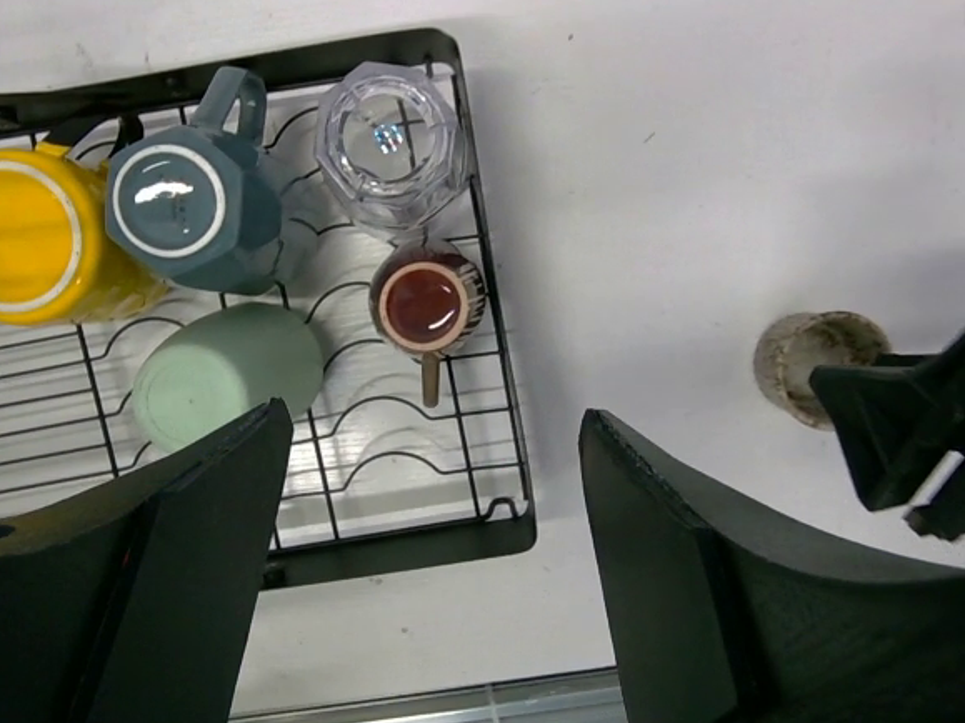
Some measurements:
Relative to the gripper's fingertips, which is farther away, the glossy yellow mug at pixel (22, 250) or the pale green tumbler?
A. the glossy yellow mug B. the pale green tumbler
A

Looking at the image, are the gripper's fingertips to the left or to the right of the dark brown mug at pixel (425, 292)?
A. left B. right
B

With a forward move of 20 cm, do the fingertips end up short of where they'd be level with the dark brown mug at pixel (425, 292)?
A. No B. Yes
A

